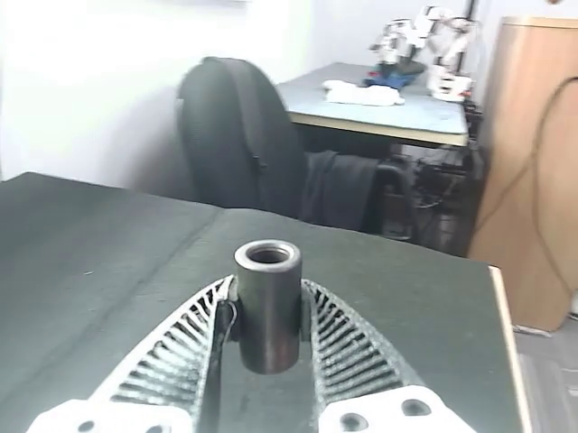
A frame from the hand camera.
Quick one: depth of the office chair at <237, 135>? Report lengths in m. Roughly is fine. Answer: 0.55
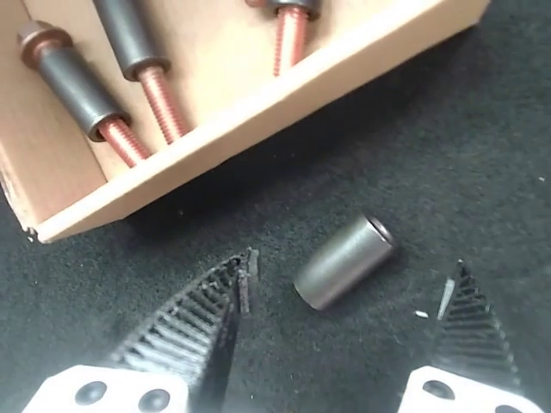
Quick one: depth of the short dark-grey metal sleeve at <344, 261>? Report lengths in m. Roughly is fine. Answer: 0.13
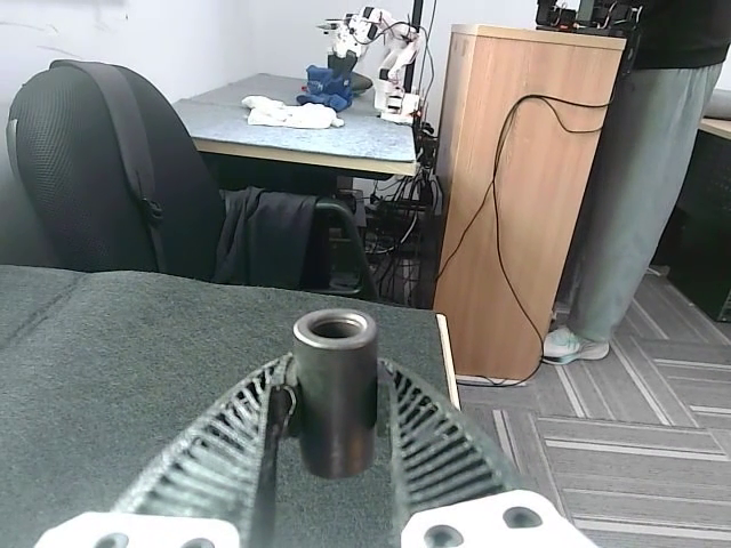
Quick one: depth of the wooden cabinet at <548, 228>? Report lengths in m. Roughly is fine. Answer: 1.07
